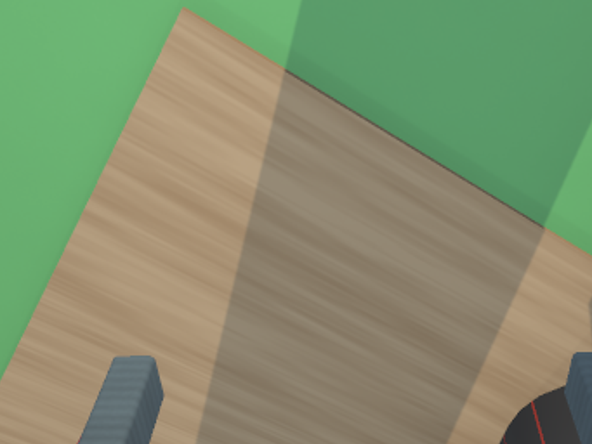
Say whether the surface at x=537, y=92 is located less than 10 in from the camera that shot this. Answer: Yes.
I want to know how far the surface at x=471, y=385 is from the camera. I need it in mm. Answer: The estimated depth of the surface at x=471, y=385 from the camera is 189 mm.
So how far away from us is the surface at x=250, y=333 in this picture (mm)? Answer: The camera is separated from the surface at x=250, y=333 by 186 mm.
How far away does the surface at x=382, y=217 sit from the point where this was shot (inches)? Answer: Looking through the camera, the surface at x=382, y=217 is about 6.4 in away.
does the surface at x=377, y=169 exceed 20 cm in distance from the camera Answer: No.
